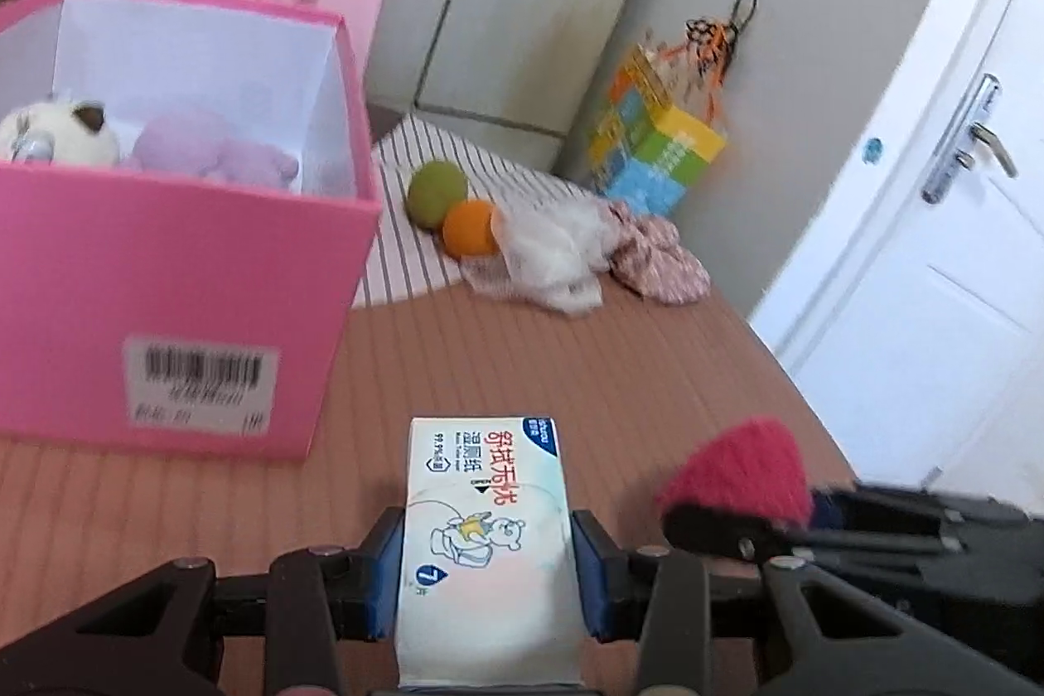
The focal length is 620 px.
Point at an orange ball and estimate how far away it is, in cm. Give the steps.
Location: (471, 229)
Edges: (466, 200), (470, 258)
Apparent size = sqrt((470 - 466)^2 + (258 - 200)^2) = 58 px
True size ≈ 3.5 cm
Distance from the camera = focal length * true size / apparent size = 620 * 3.5 / 58 = 37.4 cm
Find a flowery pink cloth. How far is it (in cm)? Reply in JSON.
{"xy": [659, 258], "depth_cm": 43.2}
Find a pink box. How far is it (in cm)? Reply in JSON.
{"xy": [88, 299], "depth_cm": 14.8}
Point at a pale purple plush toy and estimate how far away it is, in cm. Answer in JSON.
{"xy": [212, 150], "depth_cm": 30.9}
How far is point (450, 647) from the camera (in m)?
0.117
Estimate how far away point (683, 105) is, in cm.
80.3
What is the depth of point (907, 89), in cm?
56.6
